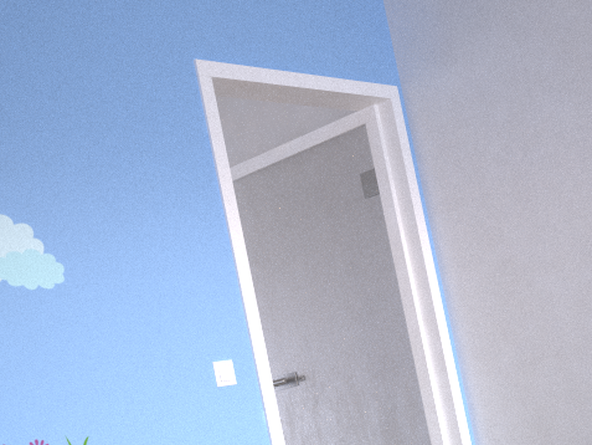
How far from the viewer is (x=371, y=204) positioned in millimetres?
4469

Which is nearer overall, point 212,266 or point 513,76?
point 212,266

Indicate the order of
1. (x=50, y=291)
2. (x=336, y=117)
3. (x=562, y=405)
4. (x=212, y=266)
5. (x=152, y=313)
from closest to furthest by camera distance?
(x=50, y=291), (x=152, y=313), (x=212, y=266), (x=562, y=405), (x=336, y=117)

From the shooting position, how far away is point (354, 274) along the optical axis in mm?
4524

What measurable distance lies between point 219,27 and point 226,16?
64mm

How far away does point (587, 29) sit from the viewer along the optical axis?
3919 millimetres

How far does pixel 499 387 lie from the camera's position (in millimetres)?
4158

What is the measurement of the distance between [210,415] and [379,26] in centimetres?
187

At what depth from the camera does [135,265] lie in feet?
11.0

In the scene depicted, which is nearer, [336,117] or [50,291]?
[50,291]

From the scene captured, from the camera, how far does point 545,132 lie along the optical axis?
403cm

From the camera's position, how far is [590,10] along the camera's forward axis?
3.91 meters

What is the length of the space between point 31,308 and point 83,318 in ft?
0.54

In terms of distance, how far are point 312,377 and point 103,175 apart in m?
1.65

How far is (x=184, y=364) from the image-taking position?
3367 millimetres

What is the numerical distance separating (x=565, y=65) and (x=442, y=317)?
3.42 feet

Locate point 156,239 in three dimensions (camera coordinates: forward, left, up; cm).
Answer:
(344, 43, -5)

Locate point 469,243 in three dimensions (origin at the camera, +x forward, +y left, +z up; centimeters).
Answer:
(427, -67, -8)

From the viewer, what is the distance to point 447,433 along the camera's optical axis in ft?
13.8

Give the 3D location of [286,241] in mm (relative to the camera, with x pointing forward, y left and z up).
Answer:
(4772, 42, -85)

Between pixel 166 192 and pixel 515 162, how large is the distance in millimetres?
1366

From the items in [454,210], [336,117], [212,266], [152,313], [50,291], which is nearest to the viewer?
[50,291]
